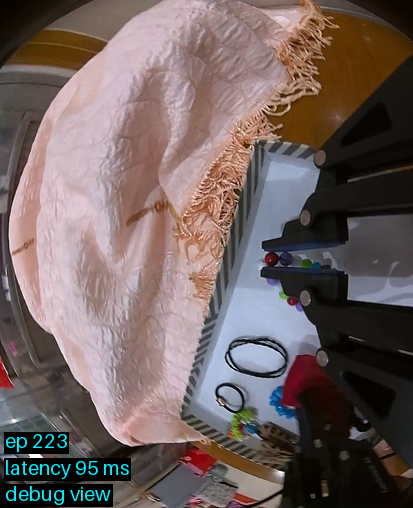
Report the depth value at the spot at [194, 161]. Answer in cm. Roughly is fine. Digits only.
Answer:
17
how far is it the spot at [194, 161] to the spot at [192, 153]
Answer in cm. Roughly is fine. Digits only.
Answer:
1
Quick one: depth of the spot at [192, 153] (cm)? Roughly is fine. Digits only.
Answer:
17
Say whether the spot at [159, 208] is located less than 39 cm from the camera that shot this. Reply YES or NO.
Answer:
YES
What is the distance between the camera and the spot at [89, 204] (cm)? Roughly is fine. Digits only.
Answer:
16
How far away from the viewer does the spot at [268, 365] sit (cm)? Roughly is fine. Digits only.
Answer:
17
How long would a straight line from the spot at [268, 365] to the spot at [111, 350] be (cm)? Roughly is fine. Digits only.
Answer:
16
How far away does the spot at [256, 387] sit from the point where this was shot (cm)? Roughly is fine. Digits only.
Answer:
18
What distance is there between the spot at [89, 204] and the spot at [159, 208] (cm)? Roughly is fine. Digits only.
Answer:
8
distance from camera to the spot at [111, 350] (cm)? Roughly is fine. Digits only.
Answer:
16
